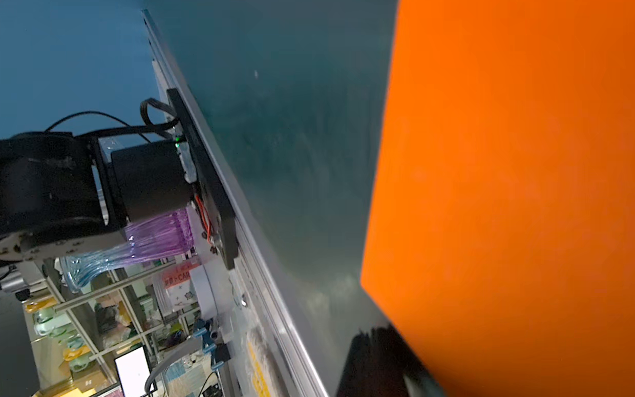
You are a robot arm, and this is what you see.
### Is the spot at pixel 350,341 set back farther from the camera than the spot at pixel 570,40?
yes

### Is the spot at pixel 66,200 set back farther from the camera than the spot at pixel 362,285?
yes

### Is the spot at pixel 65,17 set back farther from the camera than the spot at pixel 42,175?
yes

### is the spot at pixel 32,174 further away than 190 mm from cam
yes

